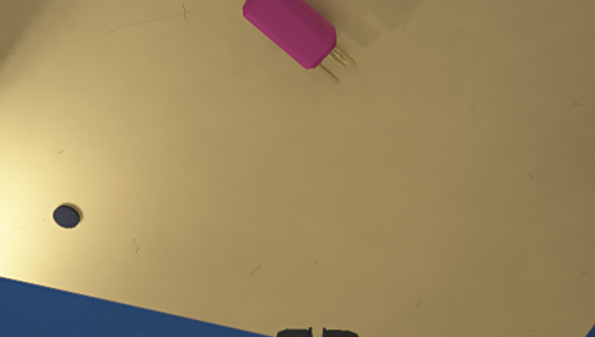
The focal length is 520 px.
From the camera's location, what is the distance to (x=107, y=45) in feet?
0.925

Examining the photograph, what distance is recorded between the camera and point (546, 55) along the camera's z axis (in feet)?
0.926

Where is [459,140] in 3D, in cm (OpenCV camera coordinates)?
(9.5, -1.7, 30.9)

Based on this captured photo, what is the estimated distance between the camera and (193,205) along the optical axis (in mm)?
337

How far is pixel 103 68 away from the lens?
28.9 cm

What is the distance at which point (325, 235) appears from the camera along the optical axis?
0.348m

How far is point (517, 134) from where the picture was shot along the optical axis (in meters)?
0.307

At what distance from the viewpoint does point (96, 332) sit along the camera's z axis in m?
1.376

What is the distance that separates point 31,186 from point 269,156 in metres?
0.161

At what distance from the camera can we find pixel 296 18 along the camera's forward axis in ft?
0.805

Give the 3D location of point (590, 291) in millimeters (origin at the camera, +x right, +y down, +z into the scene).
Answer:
(196, 81, 366)
